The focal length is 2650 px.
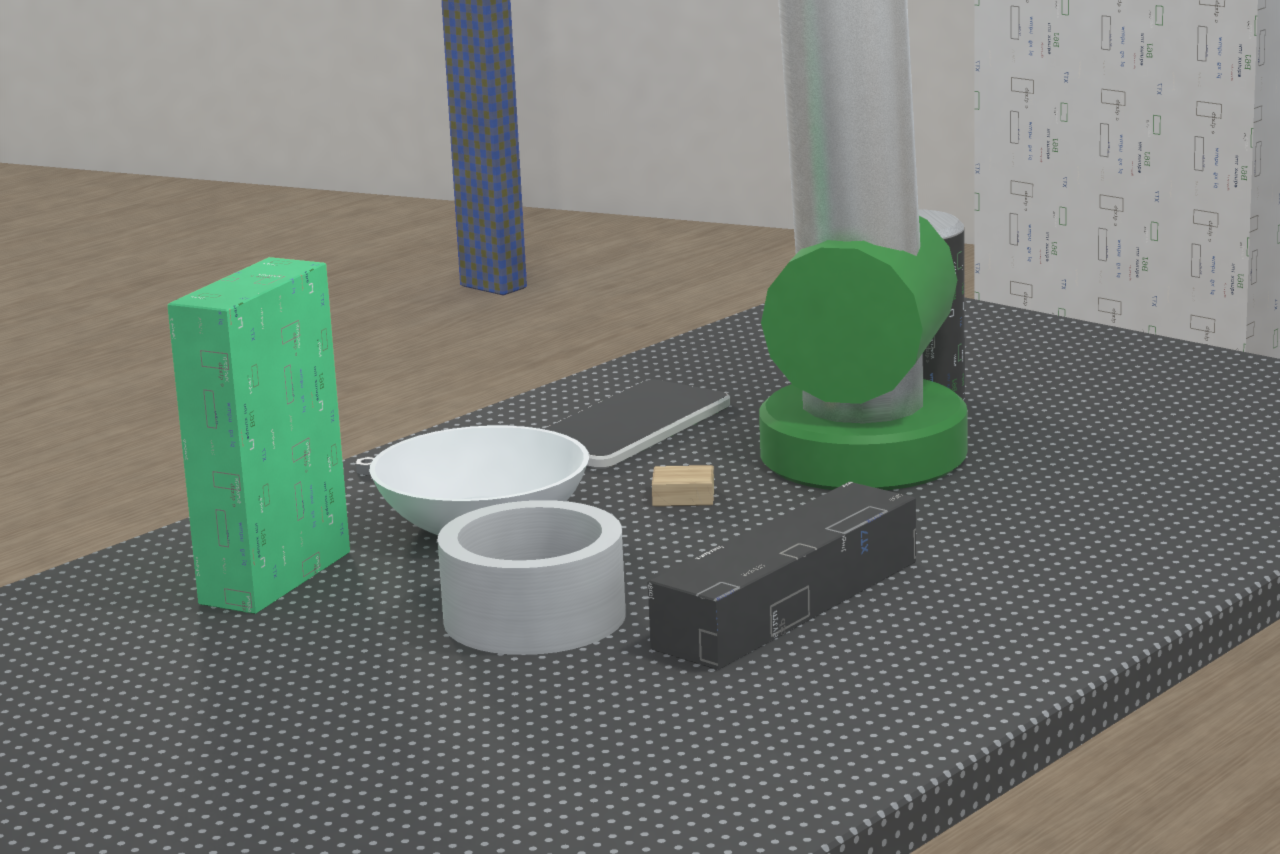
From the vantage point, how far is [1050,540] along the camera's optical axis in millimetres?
1480

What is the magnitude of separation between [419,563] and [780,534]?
217 millimetres

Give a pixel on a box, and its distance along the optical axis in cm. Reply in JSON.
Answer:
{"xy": [259, 432], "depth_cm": 141.0}

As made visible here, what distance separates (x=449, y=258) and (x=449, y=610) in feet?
12.135

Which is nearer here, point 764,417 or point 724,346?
point 764,417

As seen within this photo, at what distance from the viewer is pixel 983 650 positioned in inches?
52.88

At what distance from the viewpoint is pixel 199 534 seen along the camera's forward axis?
1.426 m

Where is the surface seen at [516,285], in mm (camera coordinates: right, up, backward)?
(-224, 257, -4808)

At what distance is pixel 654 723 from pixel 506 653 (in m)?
0.116

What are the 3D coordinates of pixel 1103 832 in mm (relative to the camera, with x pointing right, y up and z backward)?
(488, -427, -2790)

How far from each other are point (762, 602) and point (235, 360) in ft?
0.990

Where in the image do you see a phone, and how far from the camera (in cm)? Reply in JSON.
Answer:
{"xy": [639, 419], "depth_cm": 167.9}

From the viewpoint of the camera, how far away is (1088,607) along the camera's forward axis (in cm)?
138.9

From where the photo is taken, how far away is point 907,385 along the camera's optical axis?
5.172 ft

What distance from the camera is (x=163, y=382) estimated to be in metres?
4.390

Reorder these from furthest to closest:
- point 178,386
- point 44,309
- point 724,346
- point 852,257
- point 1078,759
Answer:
1. point 44,309
2. point 1078,759
3. point 724,346
4. point 852,257
5. point 178,386

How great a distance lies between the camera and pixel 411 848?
116.9 cm

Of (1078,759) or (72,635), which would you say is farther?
(1078,759)

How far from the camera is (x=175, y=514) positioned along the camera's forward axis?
380.2cm
